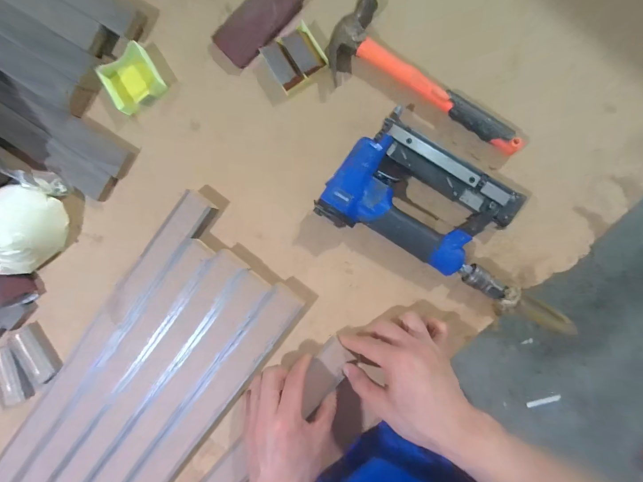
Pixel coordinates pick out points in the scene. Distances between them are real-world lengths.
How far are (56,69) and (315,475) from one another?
60.2cm

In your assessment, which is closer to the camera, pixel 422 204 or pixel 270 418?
pixel 270 418

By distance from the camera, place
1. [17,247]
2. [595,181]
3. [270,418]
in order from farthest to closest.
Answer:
[17,247] → [595,181] → [270,418]

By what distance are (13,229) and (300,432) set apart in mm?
427

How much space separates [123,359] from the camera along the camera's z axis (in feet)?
1.264

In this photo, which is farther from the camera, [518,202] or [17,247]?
[17,247]

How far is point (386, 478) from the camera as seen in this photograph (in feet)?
1.016

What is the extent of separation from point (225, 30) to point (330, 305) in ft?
1.208

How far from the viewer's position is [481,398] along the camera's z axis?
116.1cm

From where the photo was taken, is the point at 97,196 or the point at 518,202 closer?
the point at 518,202

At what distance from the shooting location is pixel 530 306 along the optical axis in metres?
1.156

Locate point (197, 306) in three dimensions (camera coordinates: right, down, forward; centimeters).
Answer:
(-15.7, 8.3, 38.1)

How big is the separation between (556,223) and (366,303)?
236 mm

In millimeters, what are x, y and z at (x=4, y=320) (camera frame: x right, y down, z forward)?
(-437, 110, 414)

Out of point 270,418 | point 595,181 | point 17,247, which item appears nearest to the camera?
point 270,418

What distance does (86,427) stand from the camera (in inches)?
15.39

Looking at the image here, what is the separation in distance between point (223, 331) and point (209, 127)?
10.34 inches

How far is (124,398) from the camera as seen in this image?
38.1 centimetres

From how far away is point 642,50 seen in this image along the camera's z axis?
12.73 inches

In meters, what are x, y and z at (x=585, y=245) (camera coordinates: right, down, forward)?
(0.291, 0.005, 0.330)

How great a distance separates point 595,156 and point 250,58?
16.53 inches

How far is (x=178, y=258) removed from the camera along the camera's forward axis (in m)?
0.380

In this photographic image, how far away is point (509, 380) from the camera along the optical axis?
3.774ft
